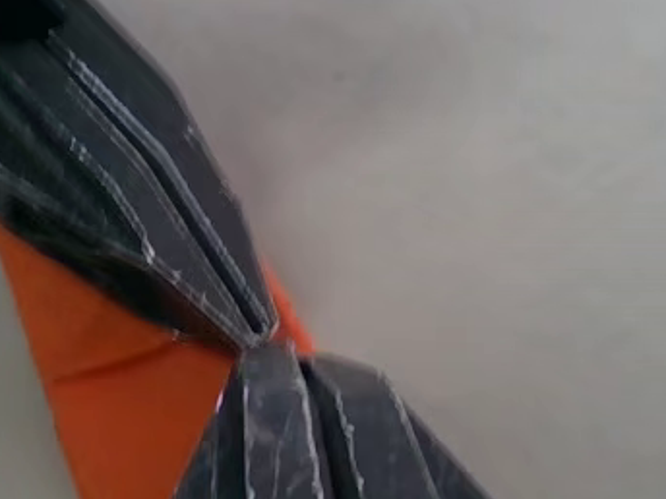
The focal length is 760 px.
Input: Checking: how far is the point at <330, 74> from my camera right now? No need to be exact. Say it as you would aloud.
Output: sixteen centimetres
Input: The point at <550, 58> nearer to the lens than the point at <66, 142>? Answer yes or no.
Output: no
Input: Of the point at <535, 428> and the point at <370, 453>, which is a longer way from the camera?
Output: the point at <535, 428>
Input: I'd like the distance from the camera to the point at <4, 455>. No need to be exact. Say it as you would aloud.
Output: ten centimetres
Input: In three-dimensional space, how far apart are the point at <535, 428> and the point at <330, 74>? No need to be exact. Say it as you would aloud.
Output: eight centimetres
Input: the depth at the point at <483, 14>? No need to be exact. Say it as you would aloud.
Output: seventeen centimetres
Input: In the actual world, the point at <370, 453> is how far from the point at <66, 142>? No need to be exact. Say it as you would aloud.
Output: six centimetres
